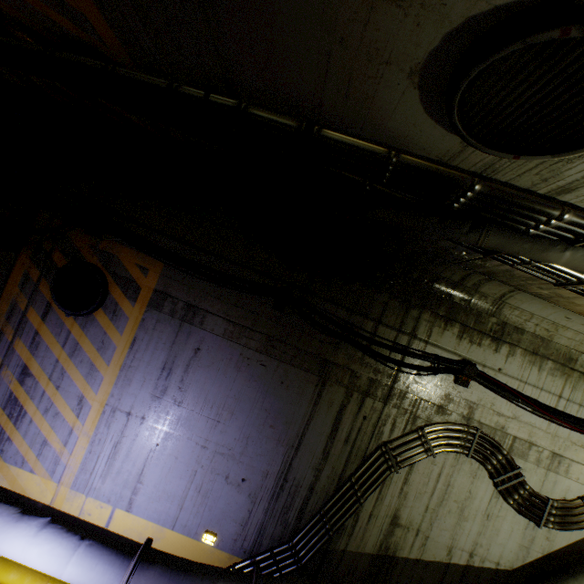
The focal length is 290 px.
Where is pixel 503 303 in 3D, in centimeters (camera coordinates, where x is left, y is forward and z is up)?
(-319, 441, -17)

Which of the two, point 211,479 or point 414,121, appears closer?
point 414,121

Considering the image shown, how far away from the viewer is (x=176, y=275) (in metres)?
4.46

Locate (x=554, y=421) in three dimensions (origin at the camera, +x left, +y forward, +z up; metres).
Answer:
(-4.01, 4.47, -1.98)

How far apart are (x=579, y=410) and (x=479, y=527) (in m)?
2.36

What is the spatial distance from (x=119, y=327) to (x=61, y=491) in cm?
259

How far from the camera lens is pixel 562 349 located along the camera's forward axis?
4.50 m

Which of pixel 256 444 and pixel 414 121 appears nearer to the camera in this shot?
pixel 414 121

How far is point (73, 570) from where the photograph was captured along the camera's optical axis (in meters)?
3.16

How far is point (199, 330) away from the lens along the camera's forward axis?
444 cm

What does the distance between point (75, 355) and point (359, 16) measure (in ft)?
17.1

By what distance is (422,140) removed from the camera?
6.50 feet

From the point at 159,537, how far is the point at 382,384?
4051mm

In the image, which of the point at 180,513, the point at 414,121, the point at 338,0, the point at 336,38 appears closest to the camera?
the point at 338,0

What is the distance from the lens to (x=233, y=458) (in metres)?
4.40

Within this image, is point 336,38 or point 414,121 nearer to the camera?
point 336,38

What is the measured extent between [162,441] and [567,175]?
5360 millimetres

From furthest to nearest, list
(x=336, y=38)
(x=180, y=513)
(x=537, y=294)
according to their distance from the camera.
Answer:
1. (x=180, y=513)
2. (x=537, y=294)
3. (x=336, y=38)

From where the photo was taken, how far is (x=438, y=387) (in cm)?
446

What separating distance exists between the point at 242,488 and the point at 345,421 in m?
1.85

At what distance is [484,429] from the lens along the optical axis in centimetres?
445

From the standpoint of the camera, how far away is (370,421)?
14.6 ft

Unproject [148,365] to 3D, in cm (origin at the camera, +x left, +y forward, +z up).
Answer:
(218, 442, -111)
